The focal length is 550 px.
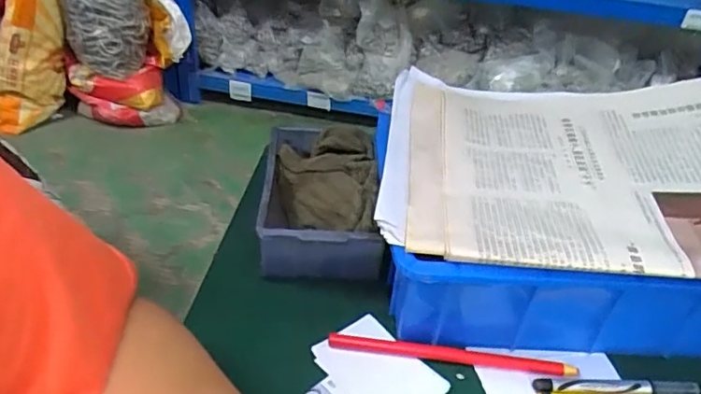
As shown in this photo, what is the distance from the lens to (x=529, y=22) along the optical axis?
6.189 feet

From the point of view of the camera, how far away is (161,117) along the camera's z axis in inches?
94.71

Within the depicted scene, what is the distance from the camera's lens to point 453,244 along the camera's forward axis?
32.7 centimetres

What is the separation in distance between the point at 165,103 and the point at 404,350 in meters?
2.39

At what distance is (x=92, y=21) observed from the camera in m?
2.41

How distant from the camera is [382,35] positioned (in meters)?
2.09

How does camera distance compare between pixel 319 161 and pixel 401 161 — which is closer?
pixel 401 161

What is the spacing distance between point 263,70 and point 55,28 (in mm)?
920

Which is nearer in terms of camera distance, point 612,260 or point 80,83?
point 612,260

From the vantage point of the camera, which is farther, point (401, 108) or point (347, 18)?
point (347, 18)

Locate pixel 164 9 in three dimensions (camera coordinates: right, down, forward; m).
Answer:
(-0.914, -0.919, 2.701)

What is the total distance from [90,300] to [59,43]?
2.58m

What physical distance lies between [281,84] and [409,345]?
2173mm

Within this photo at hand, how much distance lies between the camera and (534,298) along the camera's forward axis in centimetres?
34.6

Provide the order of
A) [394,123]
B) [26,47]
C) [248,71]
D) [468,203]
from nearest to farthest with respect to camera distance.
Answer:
[468,203], [394,123], [26,47], [248,71]

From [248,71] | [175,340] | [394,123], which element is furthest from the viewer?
[248,71]

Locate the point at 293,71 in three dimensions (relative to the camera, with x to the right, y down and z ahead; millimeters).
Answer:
(-245, -544, 2385)

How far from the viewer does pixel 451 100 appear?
1.523 feet

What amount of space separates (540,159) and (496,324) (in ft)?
0.41

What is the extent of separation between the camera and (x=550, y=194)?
1.211 feet

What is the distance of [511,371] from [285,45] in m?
2.38

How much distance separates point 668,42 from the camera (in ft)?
5.07

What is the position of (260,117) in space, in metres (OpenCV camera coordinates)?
(-0.403, -0.357, 2.461)
